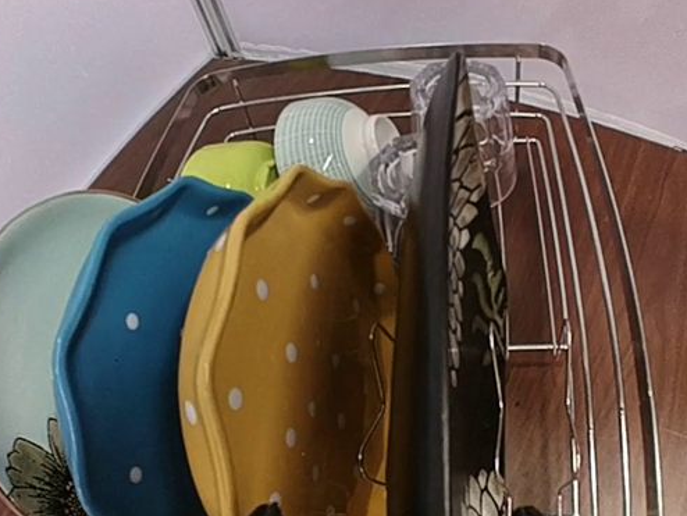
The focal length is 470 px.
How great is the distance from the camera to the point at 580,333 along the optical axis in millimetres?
295

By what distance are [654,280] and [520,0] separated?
0.304 metres

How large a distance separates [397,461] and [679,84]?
0.481 metres

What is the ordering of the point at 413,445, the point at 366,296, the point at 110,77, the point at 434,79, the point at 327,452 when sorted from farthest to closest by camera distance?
1. the point at 110,77
2. the point at 434,79
3. the point at 366,296
4. the point at 327,452
5. the point at 413,445

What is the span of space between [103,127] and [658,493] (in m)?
0.663

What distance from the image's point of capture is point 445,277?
101 mm

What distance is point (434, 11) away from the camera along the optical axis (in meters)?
0.471

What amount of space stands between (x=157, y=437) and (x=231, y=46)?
0.637 metres

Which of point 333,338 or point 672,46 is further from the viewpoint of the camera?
point 672,46

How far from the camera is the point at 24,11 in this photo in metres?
0.404

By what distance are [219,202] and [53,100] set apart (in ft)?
1.369

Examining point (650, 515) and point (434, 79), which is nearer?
point (650, 515)

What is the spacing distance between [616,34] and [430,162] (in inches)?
15.86

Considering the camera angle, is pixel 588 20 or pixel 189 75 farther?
pixel 189 75

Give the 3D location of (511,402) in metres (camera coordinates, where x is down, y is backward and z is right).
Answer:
(0.094, -0.282, 0.109)

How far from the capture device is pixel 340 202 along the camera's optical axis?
22.7 cm

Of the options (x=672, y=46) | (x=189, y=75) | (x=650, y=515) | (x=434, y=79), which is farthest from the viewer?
(x=189, y=75)

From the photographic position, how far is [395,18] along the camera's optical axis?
50.5 centimetres

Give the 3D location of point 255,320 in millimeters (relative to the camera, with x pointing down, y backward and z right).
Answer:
(22, -166, -32)

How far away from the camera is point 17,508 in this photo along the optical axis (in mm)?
158

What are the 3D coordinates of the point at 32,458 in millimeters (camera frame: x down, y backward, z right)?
(94, -183, -157)

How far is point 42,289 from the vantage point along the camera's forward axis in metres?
0.209

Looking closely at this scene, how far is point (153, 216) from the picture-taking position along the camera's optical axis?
19.1 cm
